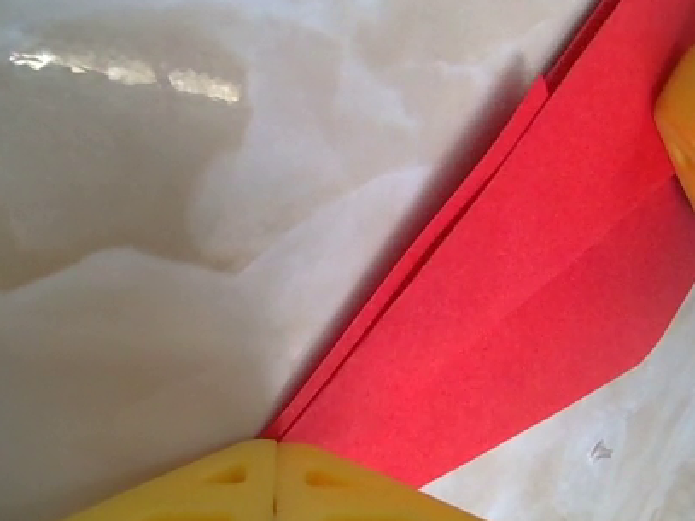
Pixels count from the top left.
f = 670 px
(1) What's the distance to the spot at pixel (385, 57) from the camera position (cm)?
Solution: 8.4
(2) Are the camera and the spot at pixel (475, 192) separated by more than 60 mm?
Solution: yep
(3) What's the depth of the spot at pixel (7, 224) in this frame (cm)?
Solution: 5.9
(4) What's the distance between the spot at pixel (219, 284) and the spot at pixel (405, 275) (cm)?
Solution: 3.2
